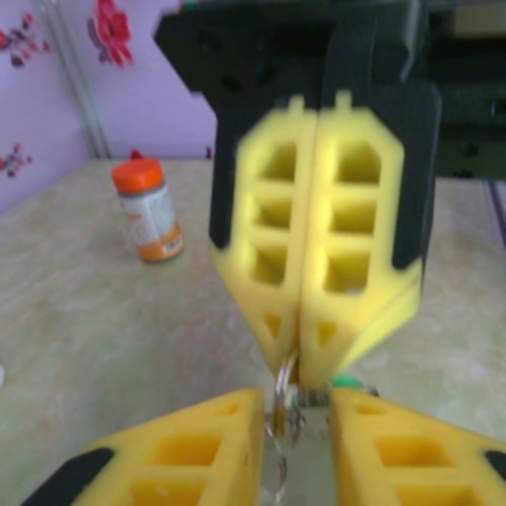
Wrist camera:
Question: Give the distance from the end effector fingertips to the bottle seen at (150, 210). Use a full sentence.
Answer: From the end effector fingertips to the bottle seen at (150, 210) it is 38.6 centimeters.

